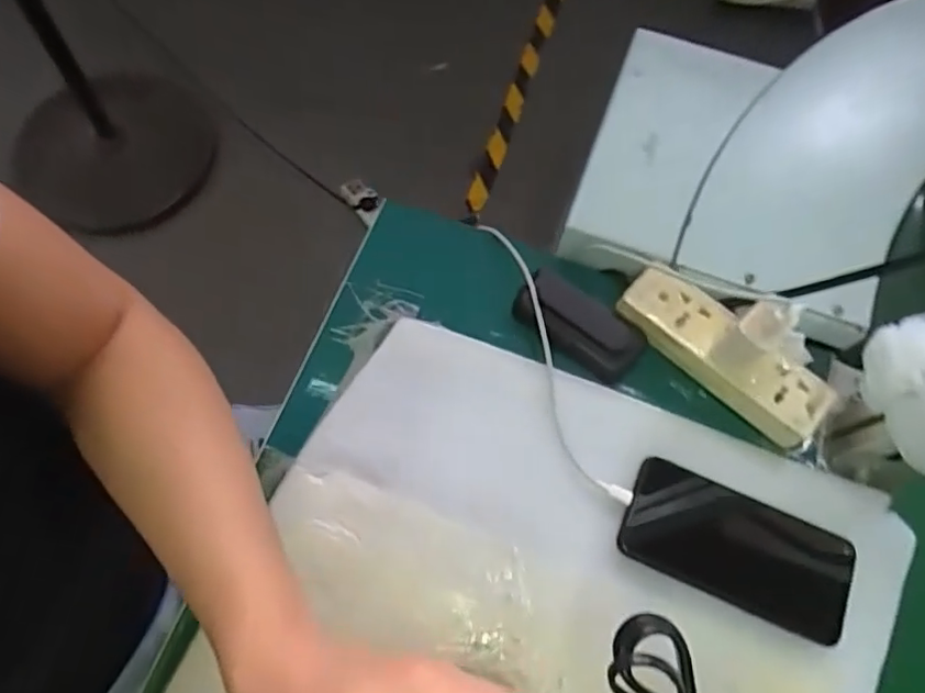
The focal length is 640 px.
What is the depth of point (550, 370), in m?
0.49
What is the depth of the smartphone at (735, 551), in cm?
44.9
